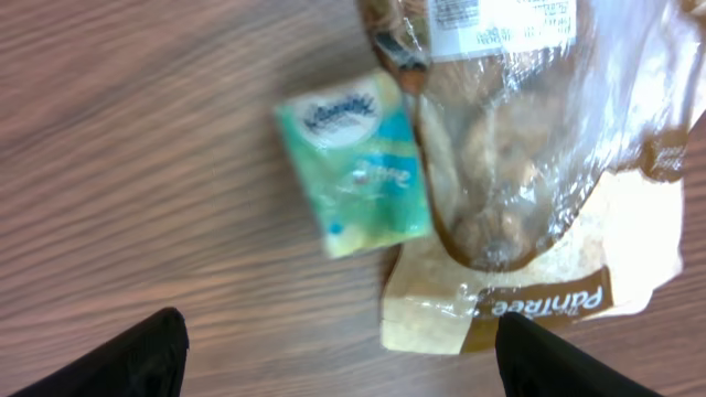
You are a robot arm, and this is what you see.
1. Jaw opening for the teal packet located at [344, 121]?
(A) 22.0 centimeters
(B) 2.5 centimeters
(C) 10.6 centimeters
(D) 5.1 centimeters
D
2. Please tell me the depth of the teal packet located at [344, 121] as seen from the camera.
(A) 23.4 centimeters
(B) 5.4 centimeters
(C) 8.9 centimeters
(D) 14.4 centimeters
D
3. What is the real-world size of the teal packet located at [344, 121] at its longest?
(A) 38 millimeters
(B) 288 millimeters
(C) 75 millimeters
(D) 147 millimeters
C
